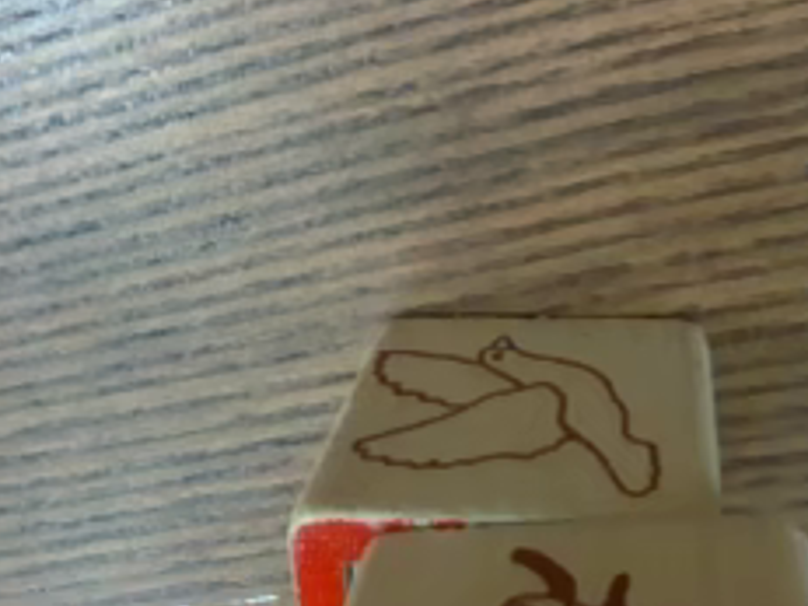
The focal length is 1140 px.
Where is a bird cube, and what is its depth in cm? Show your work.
Position in the image: (522, 418)
Endpoints: (294, 517), (709, 358)
Apparent span = sqrt((709 - 294)**2 + (517 - 358)**2) = 444 px
Real span ~ 3.7 cm
Depth = focal length * real span / apparent span = 1140 * 3.7 / 444 = 9.5 cm
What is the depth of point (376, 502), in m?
0.08
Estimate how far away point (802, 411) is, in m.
0.10
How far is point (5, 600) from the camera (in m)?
0.12
